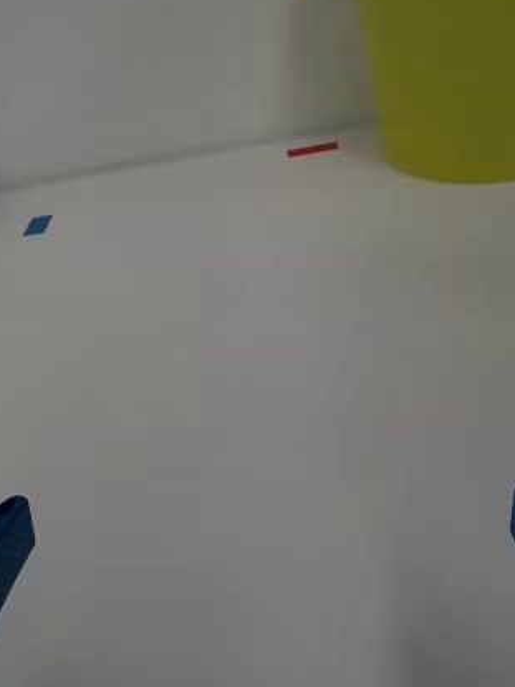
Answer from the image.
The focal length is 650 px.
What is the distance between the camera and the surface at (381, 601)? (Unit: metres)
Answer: roughly 0.210 metres
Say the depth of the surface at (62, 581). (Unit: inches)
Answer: roughly 9.5 inches
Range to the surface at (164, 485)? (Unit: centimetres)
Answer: roughly 27.2 centimetres
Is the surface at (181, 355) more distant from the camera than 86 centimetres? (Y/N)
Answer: N
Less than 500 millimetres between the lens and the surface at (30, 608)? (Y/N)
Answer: Y
